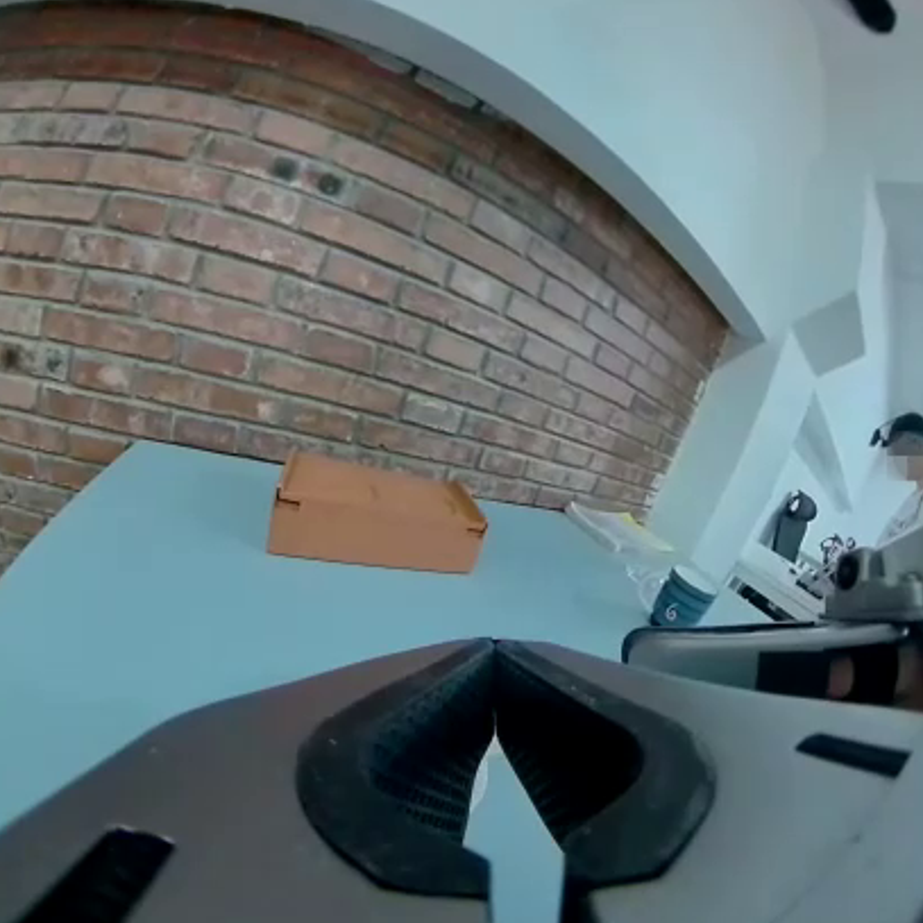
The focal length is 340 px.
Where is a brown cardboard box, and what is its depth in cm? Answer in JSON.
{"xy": [334, 511], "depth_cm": 32.6}
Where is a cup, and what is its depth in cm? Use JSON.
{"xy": [688, 590], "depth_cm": 40.7}
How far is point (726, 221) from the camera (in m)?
0.528
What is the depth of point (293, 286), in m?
0.416
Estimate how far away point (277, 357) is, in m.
0.446
